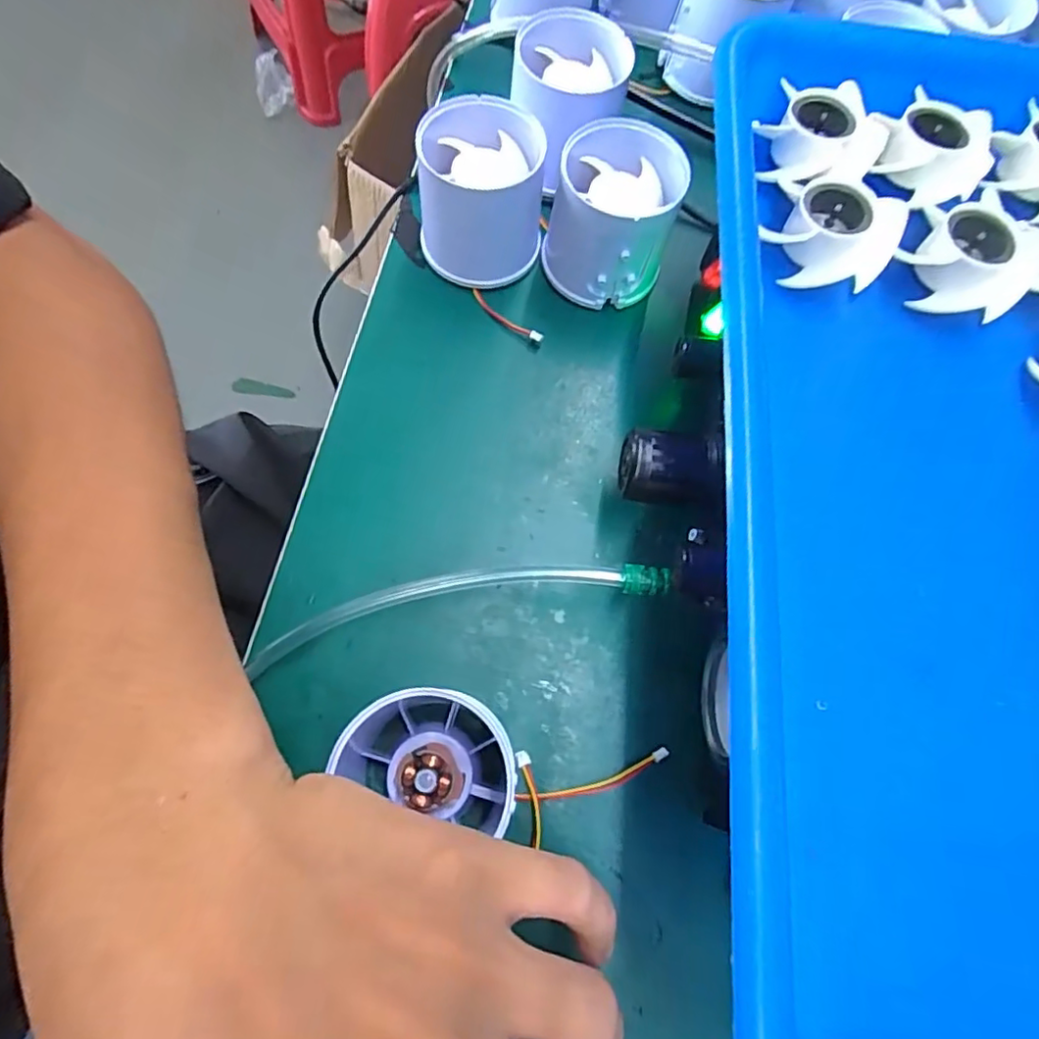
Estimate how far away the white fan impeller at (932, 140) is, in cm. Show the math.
Edges: (873, 164), (993, 164)
Physical span ≈ 4.3 cm
Apparent span = 993 - 873 = 120 px
Focal length ≈ 600 px
Distance = focal length × physical span / apparent span = 600 × 4.3 / 120 = 21.5 cm
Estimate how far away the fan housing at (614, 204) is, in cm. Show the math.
Edges: (642, 121), (577, 305)
Physical span ≈ 8.5 cm
Apparent span = √((642 - 577)² + (305 - 121)²) = 195 px
Distance = focal length × physical span / apparent span = 600 × 8.5 / 195 = 26.2 cm
